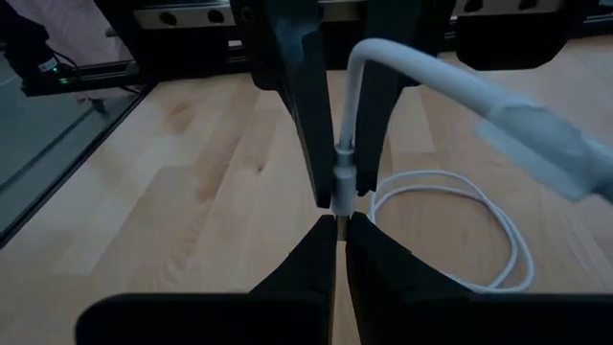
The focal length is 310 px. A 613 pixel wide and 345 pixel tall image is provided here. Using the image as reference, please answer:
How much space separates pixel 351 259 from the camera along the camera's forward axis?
0.09 m

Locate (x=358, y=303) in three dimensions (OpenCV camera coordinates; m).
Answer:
(0.013, 0.035, 0.085)

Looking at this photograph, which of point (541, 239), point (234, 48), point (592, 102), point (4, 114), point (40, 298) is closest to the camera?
point (541, 239)

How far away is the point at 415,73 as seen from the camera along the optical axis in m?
0.06

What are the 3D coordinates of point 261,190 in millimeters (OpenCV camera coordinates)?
(-46, 15, 296)

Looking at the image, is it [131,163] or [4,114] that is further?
[4,114]

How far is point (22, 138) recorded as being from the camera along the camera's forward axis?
1883 mm

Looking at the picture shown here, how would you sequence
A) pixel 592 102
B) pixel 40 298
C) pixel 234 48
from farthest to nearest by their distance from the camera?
1. pixel 234 48
2. pixel 592 102
3. pixel 40 298

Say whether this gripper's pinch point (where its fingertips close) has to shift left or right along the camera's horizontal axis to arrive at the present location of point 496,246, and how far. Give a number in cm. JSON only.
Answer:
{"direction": "right", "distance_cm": 12.0}

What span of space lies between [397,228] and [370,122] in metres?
0.18

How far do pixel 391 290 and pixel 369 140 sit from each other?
0.04 m

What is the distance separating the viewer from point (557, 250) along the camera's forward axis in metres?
0.21

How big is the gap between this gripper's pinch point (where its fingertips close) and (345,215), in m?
0.01

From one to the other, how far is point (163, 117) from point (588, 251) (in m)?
0.47

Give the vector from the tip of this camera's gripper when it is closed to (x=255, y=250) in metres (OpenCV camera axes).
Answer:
(-0.054, 0.042, 0.138)

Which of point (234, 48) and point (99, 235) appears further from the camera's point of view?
point (234, 48)

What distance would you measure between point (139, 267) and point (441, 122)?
1.036 ft

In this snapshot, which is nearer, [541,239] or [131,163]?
[541,239]

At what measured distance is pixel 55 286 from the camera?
0.823 feet

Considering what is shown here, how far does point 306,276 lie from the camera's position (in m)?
0.06

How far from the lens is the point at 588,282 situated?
0.19 meters

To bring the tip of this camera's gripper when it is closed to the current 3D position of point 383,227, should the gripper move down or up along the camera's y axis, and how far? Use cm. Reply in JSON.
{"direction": "down", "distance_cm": 2.3}

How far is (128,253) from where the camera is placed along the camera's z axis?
0.26 m

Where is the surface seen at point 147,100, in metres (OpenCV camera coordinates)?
(-0.252, -0.114, 0.479)

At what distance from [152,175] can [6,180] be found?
73.38 inches

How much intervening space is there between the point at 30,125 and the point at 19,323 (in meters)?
2.42

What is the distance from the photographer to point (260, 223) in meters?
0.27
